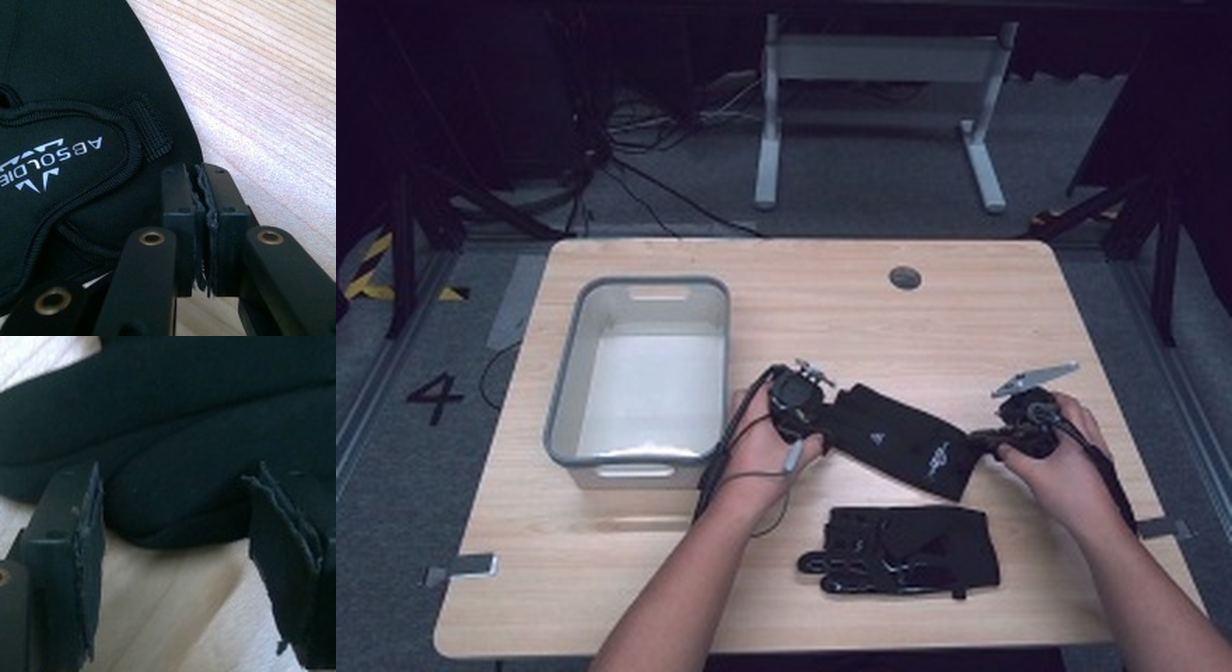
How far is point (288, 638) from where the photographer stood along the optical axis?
85mm

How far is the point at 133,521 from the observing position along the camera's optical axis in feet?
0.320

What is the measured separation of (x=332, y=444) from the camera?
0.107m

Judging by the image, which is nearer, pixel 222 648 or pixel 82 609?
pixel 82 609

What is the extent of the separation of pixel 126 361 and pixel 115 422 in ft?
0.047

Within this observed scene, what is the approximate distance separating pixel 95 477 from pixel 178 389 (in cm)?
3.1

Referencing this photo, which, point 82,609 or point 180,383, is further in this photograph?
point 180,383

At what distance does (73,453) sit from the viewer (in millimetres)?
98

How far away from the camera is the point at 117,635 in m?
0.106

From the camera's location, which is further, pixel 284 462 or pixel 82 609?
pixel 284 462

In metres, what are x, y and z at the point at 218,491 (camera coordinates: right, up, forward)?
(0.010, 0.003, 0.099)

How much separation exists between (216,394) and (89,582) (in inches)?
2.16

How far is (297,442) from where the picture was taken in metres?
0.103

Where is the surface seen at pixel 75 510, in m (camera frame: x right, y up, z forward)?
(-0.016, -0.001, 0.079)

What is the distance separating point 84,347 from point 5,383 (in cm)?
2.2

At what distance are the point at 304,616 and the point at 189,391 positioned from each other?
0.057 m

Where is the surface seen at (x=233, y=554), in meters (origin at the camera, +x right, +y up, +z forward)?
(0.016, -0.012, 0.116)

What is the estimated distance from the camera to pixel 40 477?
102 millimetres

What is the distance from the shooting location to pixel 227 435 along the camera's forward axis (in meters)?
0.104

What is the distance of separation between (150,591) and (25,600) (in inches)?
1.89

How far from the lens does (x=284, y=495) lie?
0.286 feet
